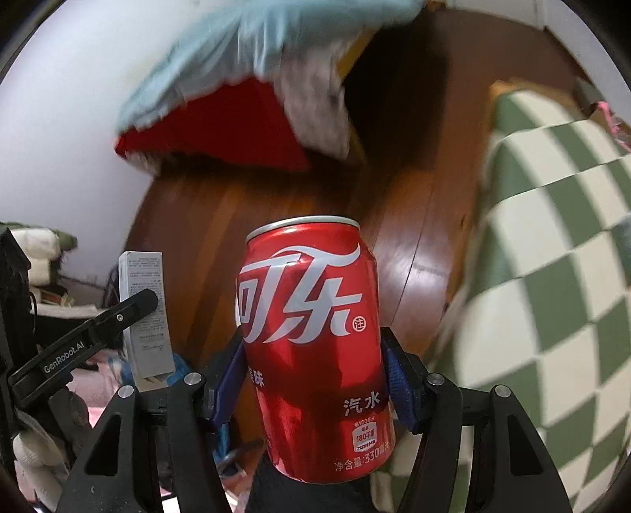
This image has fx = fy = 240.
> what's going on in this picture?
a black robotic gripper is holding a red drink can above a dark wooden floor, with a green-and-white checkered cloth to the right and a blue cover near the top.
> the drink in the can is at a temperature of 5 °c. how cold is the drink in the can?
the drink is at 5 °c.
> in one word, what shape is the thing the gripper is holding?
cylindrical
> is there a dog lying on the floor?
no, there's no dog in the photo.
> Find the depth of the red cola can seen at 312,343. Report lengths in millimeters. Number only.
82
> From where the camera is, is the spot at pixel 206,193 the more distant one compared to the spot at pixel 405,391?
Yep.
